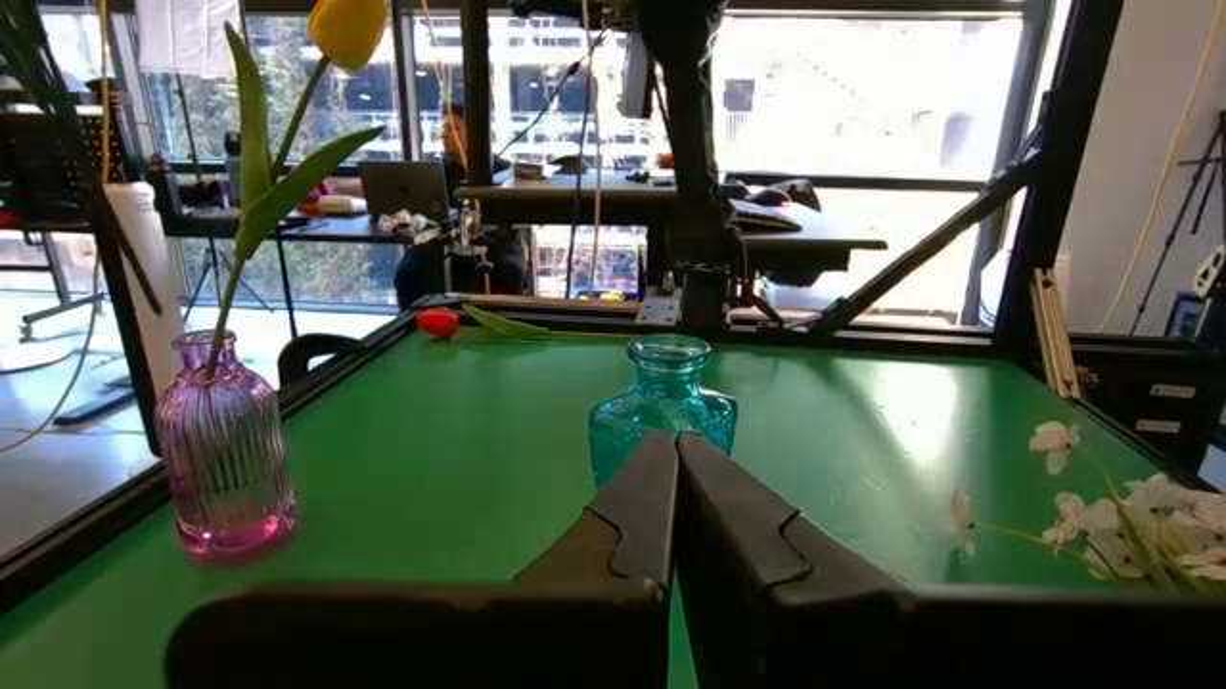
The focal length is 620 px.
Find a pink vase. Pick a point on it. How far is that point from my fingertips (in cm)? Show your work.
Where the fingertips would meet: pixel (676, 459), depth ~ 11.0 cm
Pink vase: pixel (219, 414), depth ~ 34.2 cm
Forward = object depth - fingertip depth = 34.2 - 11.0 = 23.2 cm
Right of the fingertips ~ -23.2 cm
Down from the fingertips ~ 1.6 cm
Straight-line distance = sqrt(forward**2 + right**2 + down**2) = sqrt(23.2**2 + (-23.2)**2 + 1.6**2) = 32.8 cm
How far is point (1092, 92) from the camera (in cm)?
62.7
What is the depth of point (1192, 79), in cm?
282.1
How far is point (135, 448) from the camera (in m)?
2.122
